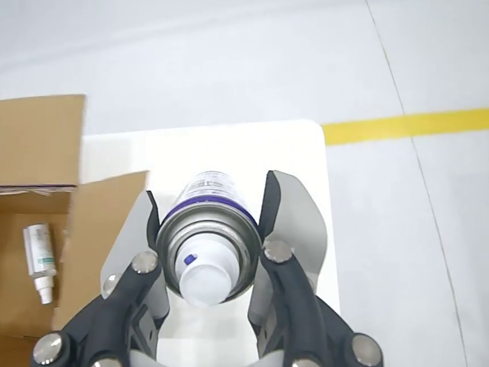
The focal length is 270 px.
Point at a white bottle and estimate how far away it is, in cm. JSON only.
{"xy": [37, 240], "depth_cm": 45.7}
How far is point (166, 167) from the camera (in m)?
0.495
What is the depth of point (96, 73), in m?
1.435
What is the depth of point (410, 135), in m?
1.092
